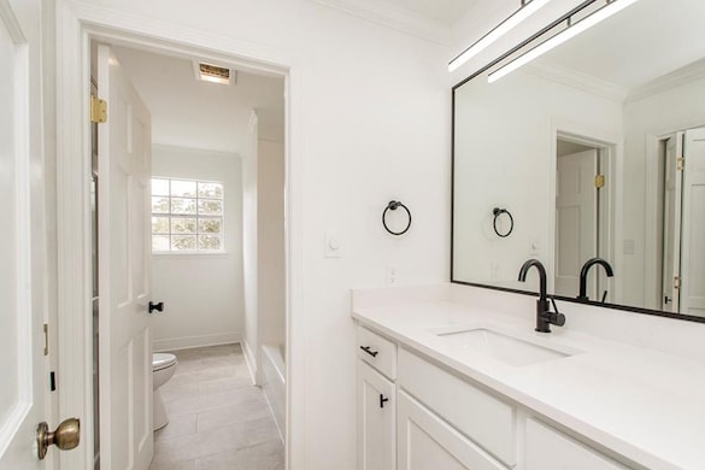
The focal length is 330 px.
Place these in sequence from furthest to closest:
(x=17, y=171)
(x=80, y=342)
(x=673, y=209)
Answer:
(x=80, y=342) > (x=673, y=209) > (x=17, y=171)

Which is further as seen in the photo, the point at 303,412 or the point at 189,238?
the point at 189,238

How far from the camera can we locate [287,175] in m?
1.57

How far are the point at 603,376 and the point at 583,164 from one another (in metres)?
0.82

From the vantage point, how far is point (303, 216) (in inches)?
61.3

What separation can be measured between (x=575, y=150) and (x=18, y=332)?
1.69 meters

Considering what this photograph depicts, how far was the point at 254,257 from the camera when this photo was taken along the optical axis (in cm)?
324

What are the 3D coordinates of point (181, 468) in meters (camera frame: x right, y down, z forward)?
(-0.97, 1.33, 1.89)

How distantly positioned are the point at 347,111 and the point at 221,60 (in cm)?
60

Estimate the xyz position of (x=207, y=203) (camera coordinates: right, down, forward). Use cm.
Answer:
(-187, -41, 431)

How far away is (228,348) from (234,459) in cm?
228

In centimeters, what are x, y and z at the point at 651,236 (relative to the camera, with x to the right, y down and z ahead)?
(99, 1, 105)

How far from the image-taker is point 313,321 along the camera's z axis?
158cm

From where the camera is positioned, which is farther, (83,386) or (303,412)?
(303,412)

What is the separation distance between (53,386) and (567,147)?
2.06 meters

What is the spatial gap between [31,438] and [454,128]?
200 centimetres

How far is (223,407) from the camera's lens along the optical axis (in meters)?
2.57

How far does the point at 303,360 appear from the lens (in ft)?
5.12

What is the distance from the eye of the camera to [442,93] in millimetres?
1893

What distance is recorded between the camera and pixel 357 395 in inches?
63.6

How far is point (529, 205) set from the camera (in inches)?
59.2

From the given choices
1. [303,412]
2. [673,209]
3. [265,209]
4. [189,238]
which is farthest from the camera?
[189,238]

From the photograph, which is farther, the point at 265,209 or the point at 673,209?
the point at 265,209
